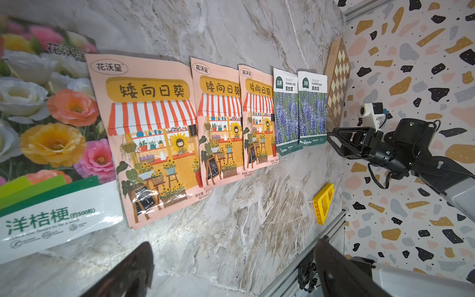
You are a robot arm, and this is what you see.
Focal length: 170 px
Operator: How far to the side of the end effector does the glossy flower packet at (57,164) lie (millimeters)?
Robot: 154 mm to the left
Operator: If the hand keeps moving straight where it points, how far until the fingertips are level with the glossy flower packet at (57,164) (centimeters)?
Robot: 6 cm
